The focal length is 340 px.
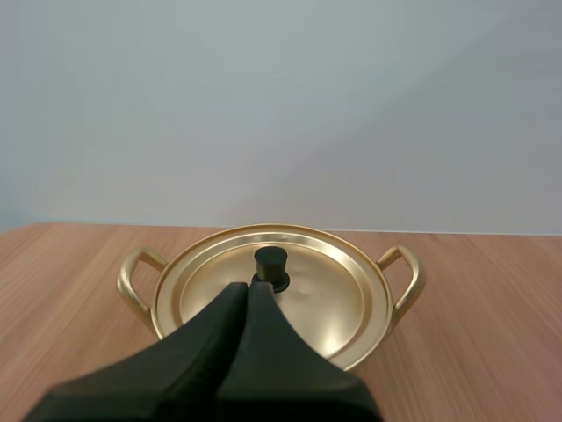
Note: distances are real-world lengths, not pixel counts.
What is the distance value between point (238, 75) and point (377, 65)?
14.5 centimetres

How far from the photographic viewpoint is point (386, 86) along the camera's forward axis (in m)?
0.364

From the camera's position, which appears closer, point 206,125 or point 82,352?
point 82,352

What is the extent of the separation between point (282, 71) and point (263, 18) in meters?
0.052

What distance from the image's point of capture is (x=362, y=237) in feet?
1.429

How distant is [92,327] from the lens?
29.5cm

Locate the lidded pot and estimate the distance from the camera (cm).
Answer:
(401, 280), 36.4 cm

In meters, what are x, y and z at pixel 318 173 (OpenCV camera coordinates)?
(0.037, -0.044, 0.411)

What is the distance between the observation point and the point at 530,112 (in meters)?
0.379

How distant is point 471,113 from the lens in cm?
37.9

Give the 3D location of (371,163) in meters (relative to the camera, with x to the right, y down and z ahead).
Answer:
(0.099, -0.055, 0.406)

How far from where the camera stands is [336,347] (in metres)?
0.204

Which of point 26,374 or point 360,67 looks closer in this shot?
point 26,374

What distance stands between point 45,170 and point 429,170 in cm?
46.2

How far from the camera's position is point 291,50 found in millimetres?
345

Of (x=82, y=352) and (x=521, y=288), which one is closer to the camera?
(x=82, y=352)

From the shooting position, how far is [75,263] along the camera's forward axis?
372 mm

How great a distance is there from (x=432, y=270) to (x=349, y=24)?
0.274m

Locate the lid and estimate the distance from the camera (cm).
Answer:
[329, 300], 23.9 cm
